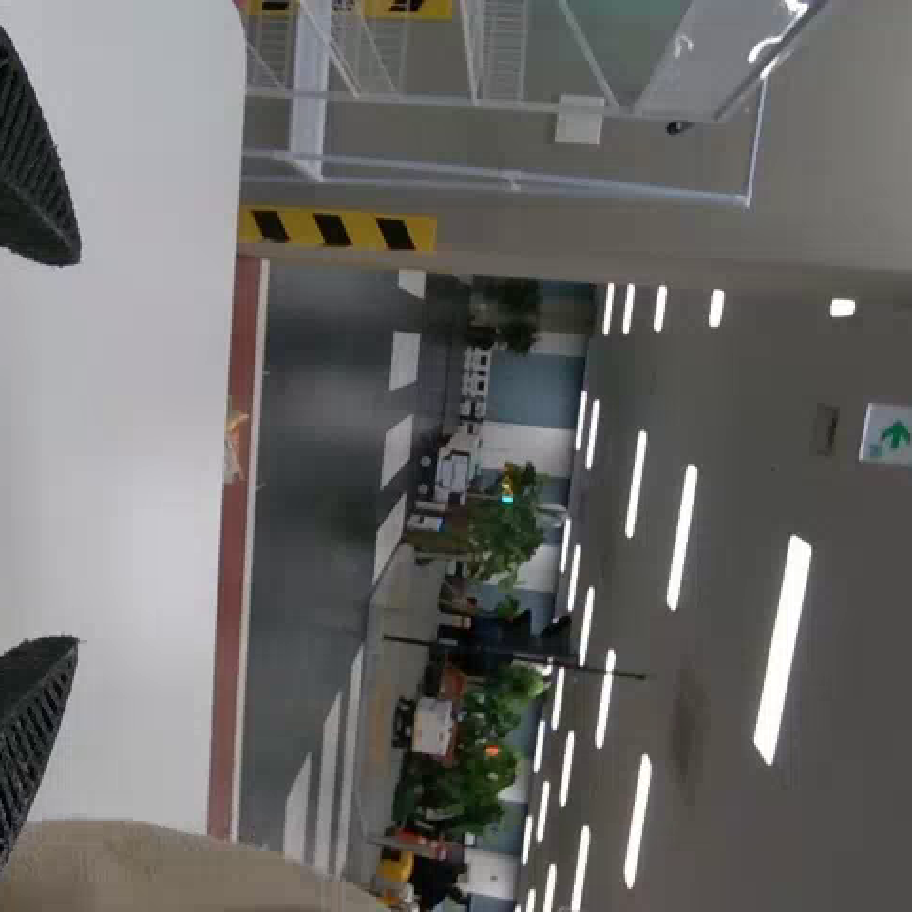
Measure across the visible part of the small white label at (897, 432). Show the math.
Real size ≈ 22.4 cm
Edge pixels: (894, 463), (900, 405)
Size in pixels = sqrt((900 - 894)^2 + (463 - 405)^2) = 58 px
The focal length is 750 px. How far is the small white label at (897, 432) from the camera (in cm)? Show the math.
Distance = focal length * real size / size in pixels = 750 * 22.4 / 58 = 289.7 cm
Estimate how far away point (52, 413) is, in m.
0.409
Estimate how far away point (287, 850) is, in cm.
466.5
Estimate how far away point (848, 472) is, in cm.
353.6
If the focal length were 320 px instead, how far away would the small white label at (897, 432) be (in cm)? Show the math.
Distance = focal length * real size / size in pixels = 320 * 22.4 / 58 = 123.6 cm
